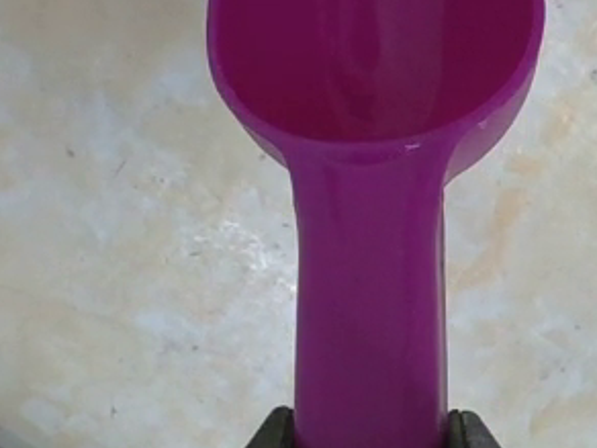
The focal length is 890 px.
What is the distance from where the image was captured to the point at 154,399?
335 millimetres

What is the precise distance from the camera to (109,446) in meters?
0.346

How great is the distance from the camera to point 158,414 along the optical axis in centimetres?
33.7

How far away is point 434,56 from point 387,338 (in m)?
0.047

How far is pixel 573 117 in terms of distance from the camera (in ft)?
0.903

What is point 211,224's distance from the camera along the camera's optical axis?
0.993 ft

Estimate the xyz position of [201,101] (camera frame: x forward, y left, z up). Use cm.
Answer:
(28.6, 3.0, 3.8)

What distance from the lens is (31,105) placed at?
0.958 ft

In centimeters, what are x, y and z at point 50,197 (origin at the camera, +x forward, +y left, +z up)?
(30.4, 8.2, 0.8)

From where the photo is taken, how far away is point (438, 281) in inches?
5.16

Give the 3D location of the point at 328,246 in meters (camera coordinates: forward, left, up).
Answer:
(0.133, -0.005, -0.004)

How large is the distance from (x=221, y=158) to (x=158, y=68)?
3.4 cm

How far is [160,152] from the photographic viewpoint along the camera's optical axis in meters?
0.294

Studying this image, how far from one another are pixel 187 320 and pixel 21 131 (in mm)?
83

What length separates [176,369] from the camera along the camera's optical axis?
0.328 m

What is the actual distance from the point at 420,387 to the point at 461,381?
204 millimetres
